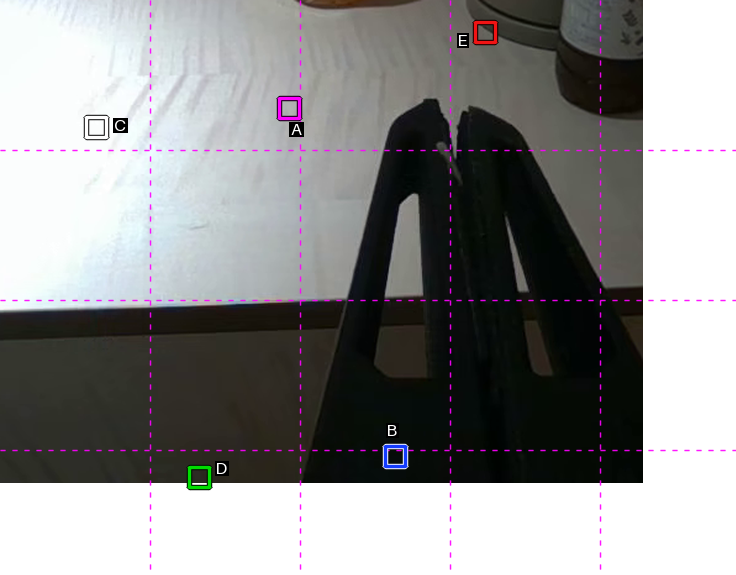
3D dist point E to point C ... 26cm
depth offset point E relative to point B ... 46cm
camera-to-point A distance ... 48cm
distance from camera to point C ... 48cm
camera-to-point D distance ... 46cm
